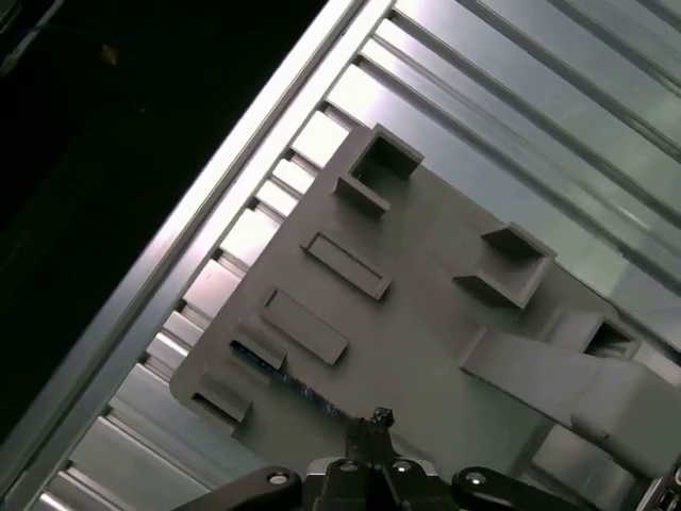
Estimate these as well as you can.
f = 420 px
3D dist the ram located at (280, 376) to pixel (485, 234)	0.152 meters
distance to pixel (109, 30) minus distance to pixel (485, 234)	0.776 meters
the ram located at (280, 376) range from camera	0.241 meters
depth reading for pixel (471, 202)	0.273 meters
